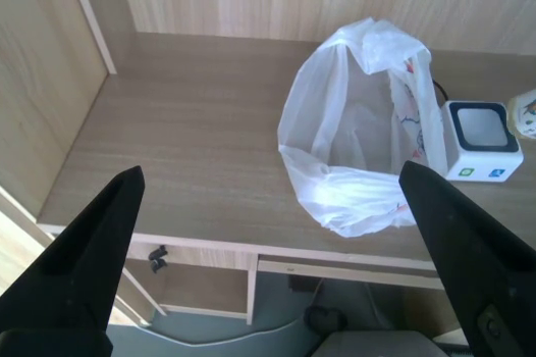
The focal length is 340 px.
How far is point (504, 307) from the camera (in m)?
0.076
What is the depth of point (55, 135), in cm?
49.6
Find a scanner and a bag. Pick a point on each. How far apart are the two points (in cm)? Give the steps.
Scanner: pixel (482, 138), depth ≈ 48.9 cm
Bag: pixel (361, 121), depth ≈ 55.9 cm
Gap across the image ≈ 15.8 cm
Depth gap = 55.9 - 48.9 = 7.0 cm
Distance = √(gap across the image² + depth gap²) = √(15.8² + 7.0²) = 17.3 cm
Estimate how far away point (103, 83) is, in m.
0.622
